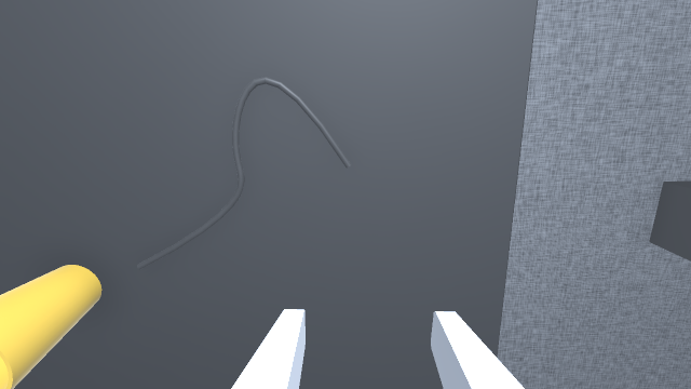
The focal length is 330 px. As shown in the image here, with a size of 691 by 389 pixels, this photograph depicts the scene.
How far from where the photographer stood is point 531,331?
1283mm

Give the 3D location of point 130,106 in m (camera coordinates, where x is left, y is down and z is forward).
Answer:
(0.193, -0.079, 0.298)

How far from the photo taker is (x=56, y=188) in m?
0.317

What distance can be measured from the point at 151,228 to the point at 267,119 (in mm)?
161

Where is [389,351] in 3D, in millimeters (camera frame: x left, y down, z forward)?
(-49, 176, 373)

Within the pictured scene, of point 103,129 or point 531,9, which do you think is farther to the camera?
point 103,129

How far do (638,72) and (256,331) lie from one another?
1312 mm

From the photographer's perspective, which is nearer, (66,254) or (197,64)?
(197,64)

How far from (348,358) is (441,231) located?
0.179 meters

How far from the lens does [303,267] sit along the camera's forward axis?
1.126 ft

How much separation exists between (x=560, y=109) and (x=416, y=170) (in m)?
0.993

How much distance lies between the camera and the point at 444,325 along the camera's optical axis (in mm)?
114

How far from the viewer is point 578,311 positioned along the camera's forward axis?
4.136ft

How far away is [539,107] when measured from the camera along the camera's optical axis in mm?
1052

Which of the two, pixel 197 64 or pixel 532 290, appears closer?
pixel 197 64

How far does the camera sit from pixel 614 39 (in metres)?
1.000

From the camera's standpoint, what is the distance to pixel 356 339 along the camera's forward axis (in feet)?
1.208
